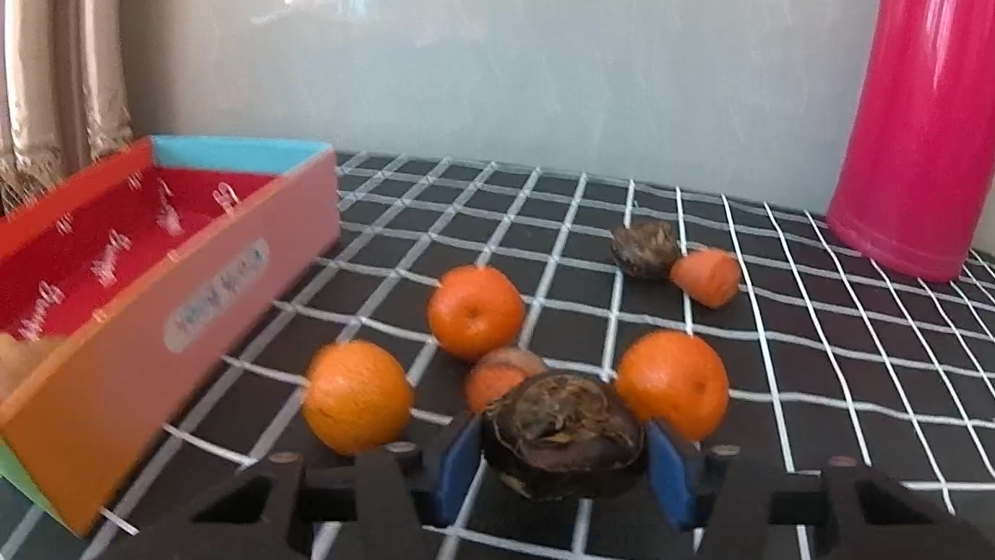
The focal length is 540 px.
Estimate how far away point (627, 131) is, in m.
0.462
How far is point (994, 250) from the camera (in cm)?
45.7
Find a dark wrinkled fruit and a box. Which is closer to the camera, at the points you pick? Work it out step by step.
Dark wrinkled fruit: pixel (556, 438), depth ≈ 12.5 cm
Box: pixel (138, 313), depth ≈ 14.6 cm
Compare the depths: 12.5 < 14.6
Closer to the camera: dark wrinkled fruit
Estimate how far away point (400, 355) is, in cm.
22.8
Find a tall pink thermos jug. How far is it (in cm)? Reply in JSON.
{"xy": [937, 105], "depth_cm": 30.9}
